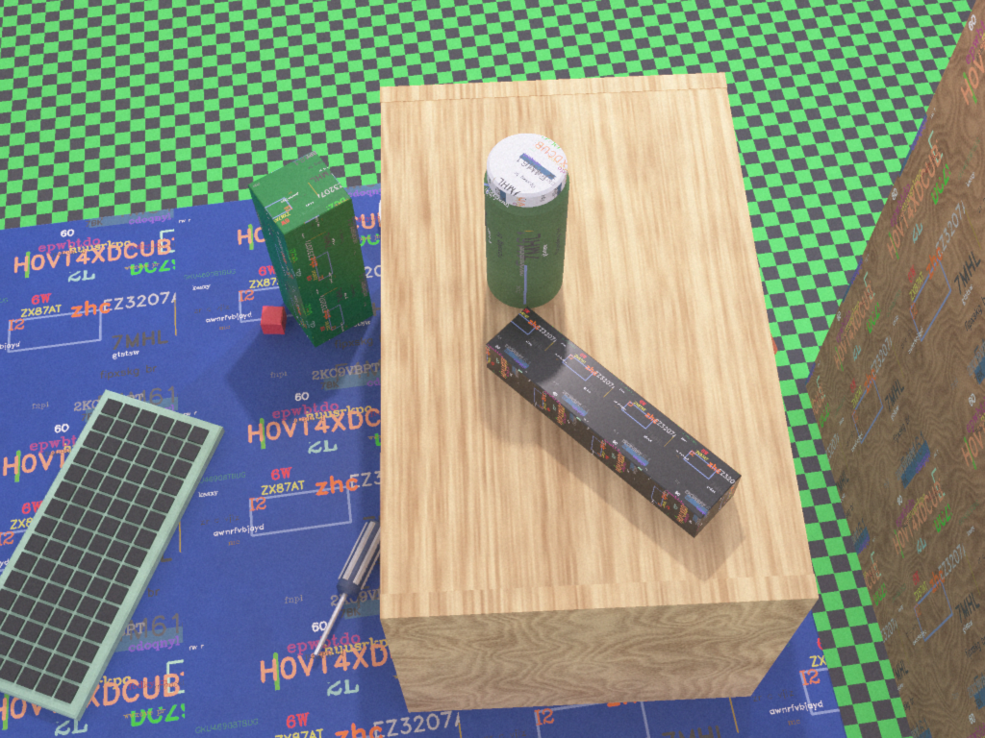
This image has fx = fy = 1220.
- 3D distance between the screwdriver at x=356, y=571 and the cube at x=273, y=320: 28.8 cm
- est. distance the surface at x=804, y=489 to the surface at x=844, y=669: 28.3 cm
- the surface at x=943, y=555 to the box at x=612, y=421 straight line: 84.0 cm
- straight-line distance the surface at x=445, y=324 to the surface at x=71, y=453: 45.9 cm
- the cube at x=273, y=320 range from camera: 125.4 cm
